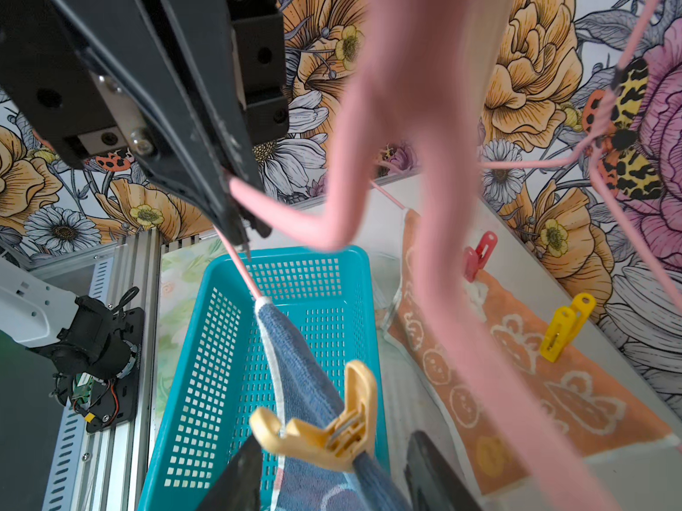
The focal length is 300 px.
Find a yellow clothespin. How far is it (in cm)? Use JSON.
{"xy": [330, 448], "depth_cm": 9.6}
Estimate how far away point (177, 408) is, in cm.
36.0
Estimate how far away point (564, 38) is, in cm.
40.9
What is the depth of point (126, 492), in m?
0.41
